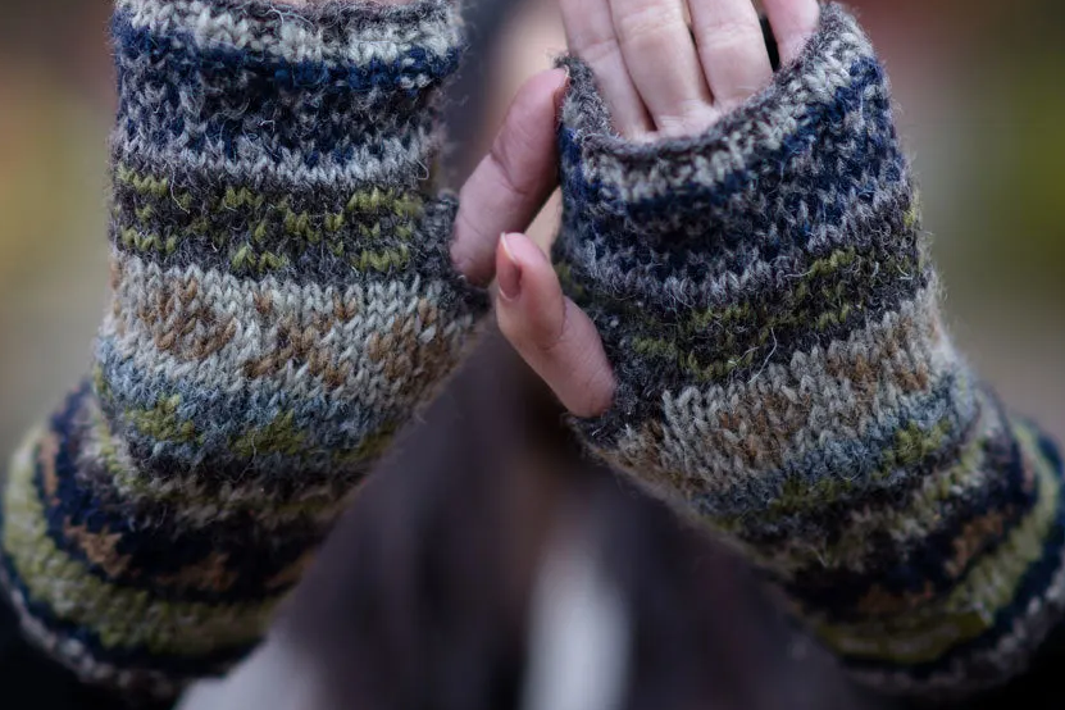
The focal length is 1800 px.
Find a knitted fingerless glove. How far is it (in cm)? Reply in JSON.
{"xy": [237, 317], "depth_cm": 46.0}
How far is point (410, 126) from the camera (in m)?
0.477
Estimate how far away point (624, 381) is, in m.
0.473
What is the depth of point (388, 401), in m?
0.478
